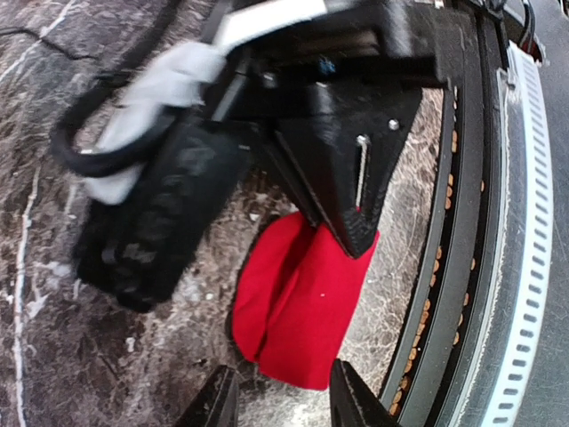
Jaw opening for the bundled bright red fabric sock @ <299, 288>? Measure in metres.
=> Maybe 0.057 metres.
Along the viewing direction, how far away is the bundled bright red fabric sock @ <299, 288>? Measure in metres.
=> Estimated at 0.130 metres.
